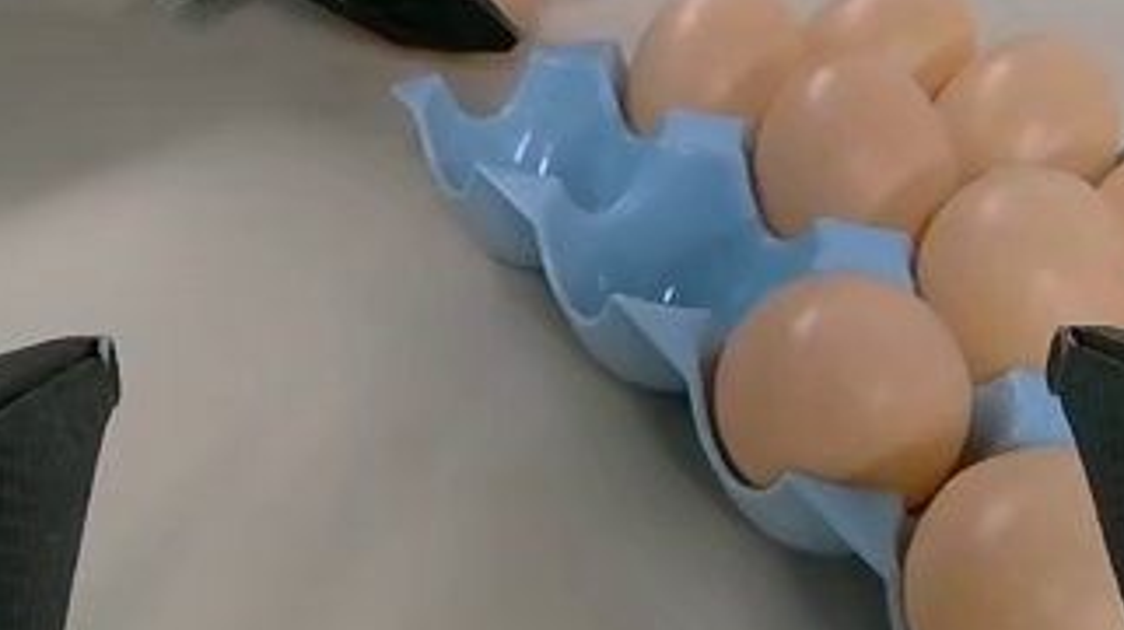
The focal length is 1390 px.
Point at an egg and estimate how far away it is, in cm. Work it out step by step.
Pixel: (842, 383)
Endpoints: (717, 371), (971, 399)
Apparent span = sqrt((971 - 717)^2 + (399 - 371)^2) = 256 px
Physical span ≈ 4.0 cm
Distance from the camera = focal length * physical span / apparent span = 1390 * 4.0 / 256 = 21.7 cm
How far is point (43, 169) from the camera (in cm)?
30.9
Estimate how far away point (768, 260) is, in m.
0.259
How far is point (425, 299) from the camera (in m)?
0.290
